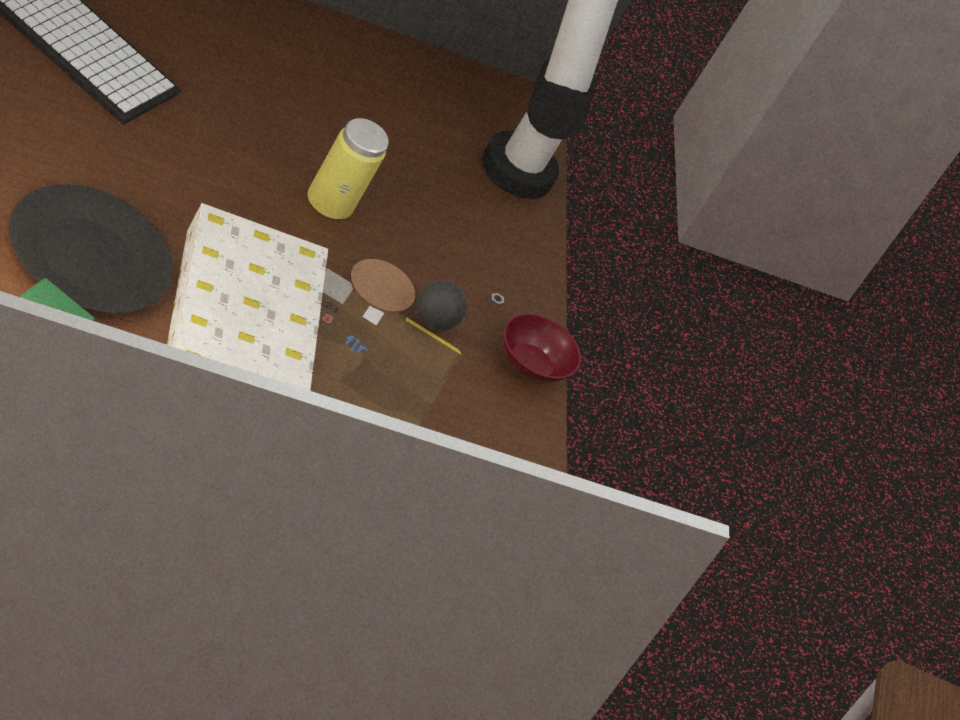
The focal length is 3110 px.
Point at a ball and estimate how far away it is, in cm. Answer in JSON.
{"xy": [441, 305], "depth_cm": 437.8}
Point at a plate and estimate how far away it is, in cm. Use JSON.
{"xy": [91, 247], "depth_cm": 423.9}
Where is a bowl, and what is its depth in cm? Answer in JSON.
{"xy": [540, 348], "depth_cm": 449.3}
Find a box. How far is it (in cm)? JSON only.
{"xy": [249, 297], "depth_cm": 422.3}
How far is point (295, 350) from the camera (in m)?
4.19
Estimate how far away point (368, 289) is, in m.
4.42
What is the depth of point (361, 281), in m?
4.42
